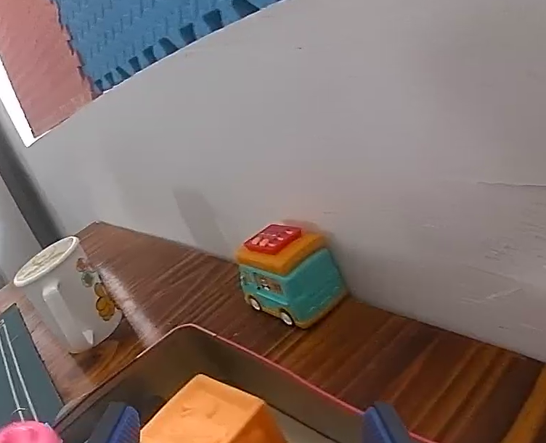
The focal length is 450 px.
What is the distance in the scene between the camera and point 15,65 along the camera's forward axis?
2.881 feet

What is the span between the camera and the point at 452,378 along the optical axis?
0.771ft

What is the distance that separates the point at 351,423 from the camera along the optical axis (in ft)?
0.60

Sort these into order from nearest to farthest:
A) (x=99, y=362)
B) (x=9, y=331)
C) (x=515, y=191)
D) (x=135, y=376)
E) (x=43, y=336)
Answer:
(x=515, y=191) < (x=135, y=376) < (x=99, y=362) < (x=43, y=336) < (x=9, y=331)

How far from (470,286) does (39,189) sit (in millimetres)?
1445

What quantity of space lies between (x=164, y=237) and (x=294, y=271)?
0.34m

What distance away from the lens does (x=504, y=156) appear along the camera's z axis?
0.609ft

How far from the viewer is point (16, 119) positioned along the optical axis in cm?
109.6

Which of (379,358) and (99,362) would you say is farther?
(99,362)

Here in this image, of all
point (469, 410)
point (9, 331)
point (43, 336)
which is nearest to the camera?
point (469, 410)

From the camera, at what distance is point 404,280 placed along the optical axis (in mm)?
285

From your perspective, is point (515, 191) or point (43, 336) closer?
point (515, 191)

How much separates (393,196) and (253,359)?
0.402 ft

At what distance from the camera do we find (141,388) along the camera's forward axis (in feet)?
0.88

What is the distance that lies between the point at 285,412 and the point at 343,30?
0.22m

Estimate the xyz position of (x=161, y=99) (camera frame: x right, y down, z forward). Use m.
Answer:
(-0.104, -0.119, 0.409)

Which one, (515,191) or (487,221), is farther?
(487,221)

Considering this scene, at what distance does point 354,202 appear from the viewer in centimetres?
28.7

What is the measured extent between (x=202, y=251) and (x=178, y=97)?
21.3 centimetres

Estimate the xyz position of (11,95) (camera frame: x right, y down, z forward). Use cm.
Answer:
(-69.5, -37.2, 103.6)

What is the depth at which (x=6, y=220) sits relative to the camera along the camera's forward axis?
1.34m

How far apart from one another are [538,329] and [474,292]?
0.147ft

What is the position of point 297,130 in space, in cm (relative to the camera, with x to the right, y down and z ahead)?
(1.6, -6.0, 29.1)
